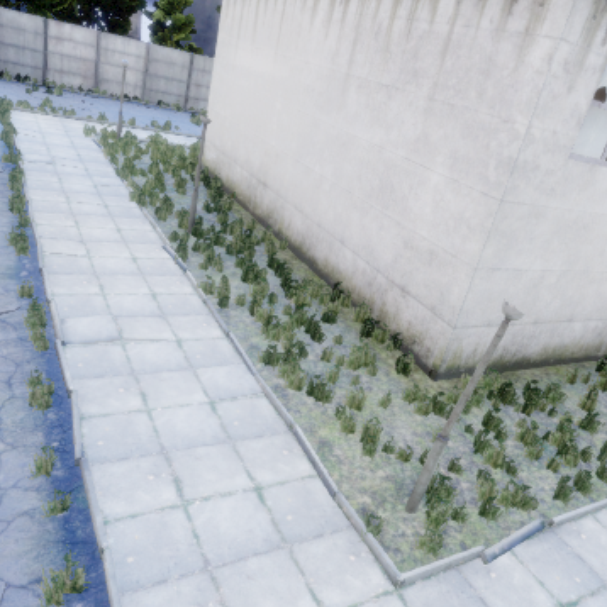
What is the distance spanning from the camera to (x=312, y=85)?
15.4 meters

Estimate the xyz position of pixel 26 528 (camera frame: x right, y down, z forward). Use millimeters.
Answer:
(-3088, 2519, 6335)

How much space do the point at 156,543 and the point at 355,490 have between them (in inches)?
112

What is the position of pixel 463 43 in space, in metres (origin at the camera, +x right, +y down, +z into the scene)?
(3.15, -5.09, 10.37)

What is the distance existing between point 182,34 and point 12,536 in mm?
41305

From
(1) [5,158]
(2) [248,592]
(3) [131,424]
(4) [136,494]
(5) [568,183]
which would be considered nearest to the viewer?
(2) [248,592]

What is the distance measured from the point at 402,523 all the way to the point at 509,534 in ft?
5.37

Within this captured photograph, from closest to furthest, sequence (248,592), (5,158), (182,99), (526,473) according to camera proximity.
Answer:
(248,592) → (526,473) → (5,158) → (182,99)

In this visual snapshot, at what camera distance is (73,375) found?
900 centimetres

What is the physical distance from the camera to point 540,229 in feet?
34.6

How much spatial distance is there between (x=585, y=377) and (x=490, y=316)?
3.63m

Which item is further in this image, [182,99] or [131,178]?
[182,99]

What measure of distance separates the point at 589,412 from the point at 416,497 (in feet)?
18.6

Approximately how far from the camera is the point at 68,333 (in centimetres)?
1007

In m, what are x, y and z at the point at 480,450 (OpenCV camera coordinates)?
(3.11, 2.55, 9.27)

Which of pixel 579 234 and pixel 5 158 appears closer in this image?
pixel 579 234

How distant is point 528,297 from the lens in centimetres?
1143

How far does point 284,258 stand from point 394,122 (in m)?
5.36

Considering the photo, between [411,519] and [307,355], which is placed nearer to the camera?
[411,519]

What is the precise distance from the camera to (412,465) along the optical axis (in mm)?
8658

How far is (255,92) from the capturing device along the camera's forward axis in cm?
1878

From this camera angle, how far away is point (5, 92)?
1158 inches

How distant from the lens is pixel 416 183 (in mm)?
11651
